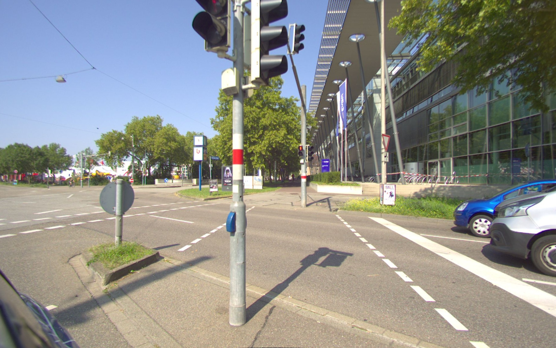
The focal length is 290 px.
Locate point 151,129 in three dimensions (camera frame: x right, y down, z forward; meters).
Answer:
(-30.97, -10.78, 73.06)

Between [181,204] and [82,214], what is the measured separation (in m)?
5.92

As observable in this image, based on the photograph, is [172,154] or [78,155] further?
[172,154]

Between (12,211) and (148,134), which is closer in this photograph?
(12,211)

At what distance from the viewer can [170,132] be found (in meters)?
74.5

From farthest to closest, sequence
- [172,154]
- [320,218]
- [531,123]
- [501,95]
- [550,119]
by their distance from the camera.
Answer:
[172,154] > [531,123] > [550,119] > [501,95] > [320,218]

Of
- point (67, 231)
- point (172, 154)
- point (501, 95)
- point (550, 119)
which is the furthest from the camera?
point (172, 154)

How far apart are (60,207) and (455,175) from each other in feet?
87.2

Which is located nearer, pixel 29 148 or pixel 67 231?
pixel 67 231

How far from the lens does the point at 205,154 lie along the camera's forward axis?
28.9 metres

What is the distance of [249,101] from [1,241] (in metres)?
7.69

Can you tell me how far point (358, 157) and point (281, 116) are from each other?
1265cm

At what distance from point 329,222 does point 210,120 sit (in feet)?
113

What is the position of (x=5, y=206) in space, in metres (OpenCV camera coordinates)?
(-13.67, 1.65, 14.74)

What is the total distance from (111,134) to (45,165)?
14.4 metres

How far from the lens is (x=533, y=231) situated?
4.61m

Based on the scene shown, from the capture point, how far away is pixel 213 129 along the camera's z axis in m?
41.8

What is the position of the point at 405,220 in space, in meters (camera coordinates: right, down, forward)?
(5.00, 1.76, 10.99)

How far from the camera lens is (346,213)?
41.5 ft

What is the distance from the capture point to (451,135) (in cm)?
2826

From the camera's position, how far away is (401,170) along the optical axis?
136 feet

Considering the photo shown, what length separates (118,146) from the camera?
216 feet

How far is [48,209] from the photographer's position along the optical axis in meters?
13.7
